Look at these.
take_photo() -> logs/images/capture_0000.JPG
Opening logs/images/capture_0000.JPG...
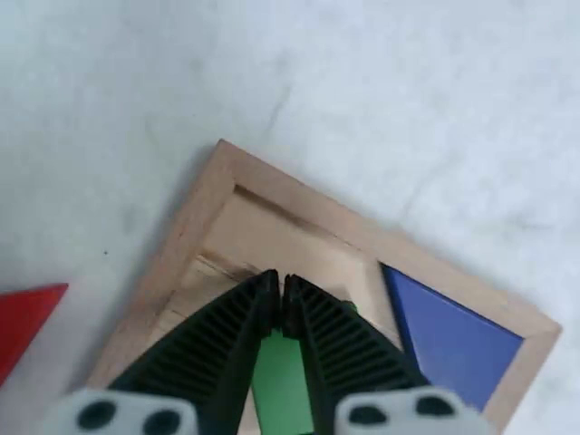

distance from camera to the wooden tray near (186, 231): 5 in
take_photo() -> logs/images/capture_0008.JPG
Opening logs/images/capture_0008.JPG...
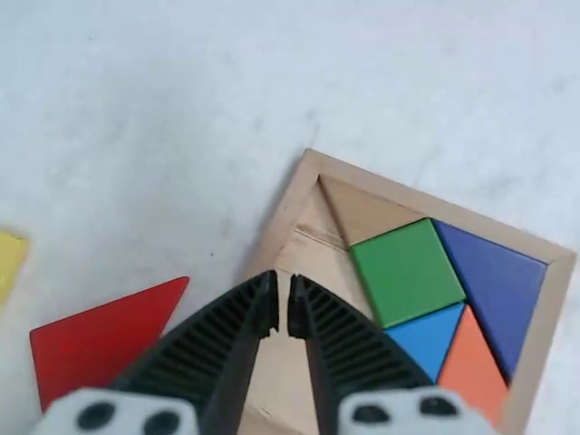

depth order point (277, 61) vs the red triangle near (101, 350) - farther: point (277, 61)
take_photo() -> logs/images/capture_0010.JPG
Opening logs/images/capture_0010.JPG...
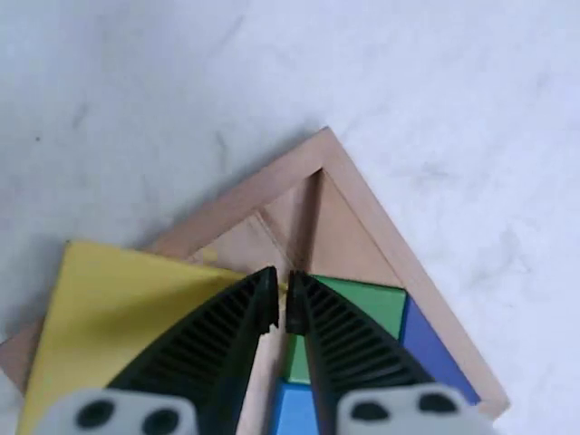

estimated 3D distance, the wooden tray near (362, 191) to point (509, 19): 3 in
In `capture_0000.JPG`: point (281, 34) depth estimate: 5 in
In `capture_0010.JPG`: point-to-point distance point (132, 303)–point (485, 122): 5 in
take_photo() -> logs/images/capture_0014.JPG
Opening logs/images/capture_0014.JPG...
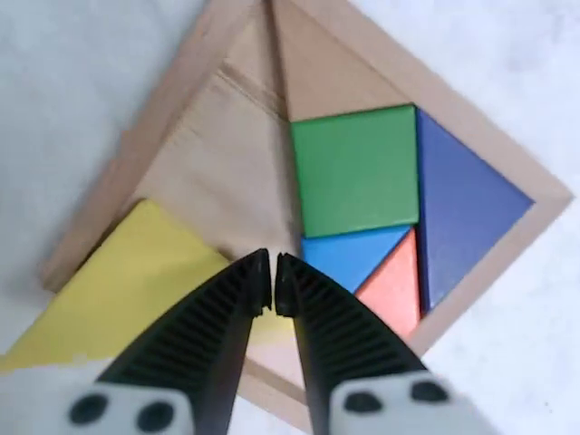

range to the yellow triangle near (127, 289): 5 in
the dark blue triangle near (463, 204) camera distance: 5 in
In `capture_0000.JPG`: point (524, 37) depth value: 5 in
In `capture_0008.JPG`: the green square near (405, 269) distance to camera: 6 in
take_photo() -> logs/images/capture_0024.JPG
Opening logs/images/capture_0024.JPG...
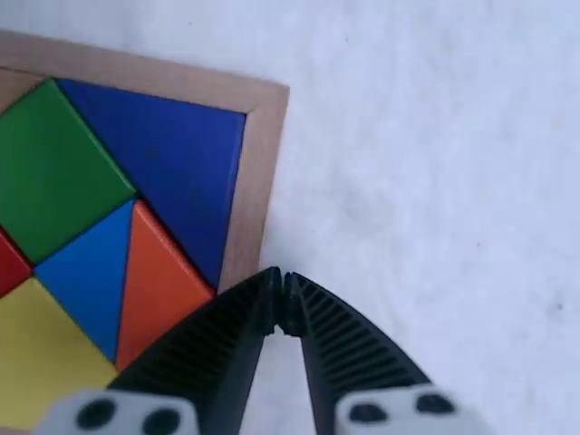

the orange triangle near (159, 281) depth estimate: 5 in
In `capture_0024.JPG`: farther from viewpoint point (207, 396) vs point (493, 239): point (493, 239)
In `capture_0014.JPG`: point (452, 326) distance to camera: 5 in
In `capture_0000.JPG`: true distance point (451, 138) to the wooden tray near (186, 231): 3 in
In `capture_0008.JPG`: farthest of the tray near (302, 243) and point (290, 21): point (290, 21)
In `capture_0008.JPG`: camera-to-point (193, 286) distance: 7 in
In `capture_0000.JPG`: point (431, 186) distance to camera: 5 in
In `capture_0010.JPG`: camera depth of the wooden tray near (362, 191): 5 in
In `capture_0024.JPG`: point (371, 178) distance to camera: 5 in
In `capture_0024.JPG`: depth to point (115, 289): 5 in
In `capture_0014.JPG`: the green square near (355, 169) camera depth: 5 in
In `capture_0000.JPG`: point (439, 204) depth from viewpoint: 5 in
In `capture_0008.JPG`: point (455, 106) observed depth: 7 in
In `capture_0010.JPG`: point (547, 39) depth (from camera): 6 in
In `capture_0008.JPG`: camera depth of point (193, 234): 7 in
